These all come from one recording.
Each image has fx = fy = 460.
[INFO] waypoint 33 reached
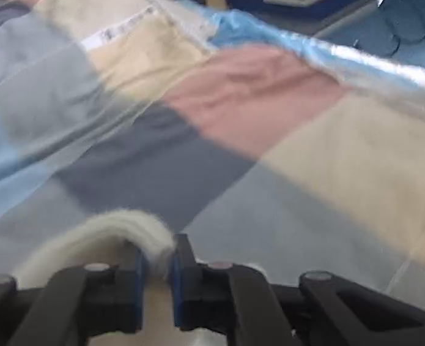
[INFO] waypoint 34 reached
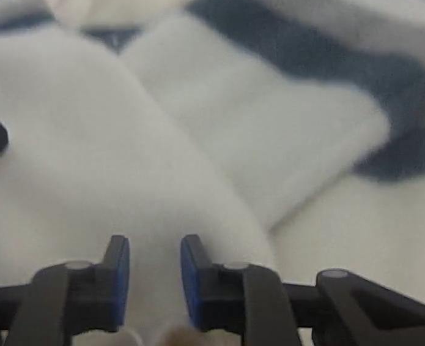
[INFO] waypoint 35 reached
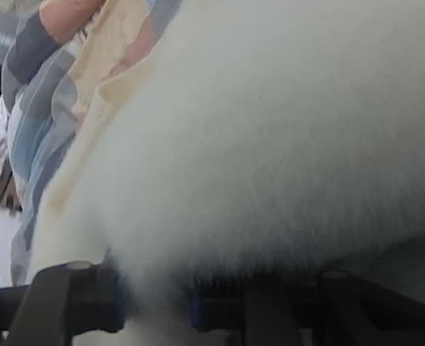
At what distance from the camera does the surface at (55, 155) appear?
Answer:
Its depth is about 0.746 m.
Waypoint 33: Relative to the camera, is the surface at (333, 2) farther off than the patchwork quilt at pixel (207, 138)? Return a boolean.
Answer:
true
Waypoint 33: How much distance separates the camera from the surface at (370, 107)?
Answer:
The surface at (370, 107) sits about 0.495 m away.
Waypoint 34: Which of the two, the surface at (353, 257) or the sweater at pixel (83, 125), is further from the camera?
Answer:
the sweater at pixel (83, 125)
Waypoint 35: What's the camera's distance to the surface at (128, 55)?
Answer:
Estimated at 0.614 m.
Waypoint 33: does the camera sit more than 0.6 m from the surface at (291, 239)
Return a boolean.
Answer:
false
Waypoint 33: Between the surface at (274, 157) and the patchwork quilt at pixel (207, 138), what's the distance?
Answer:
Estimated: 0.093 m.
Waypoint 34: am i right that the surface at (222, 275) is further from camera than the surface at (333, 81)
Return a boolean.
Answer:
false
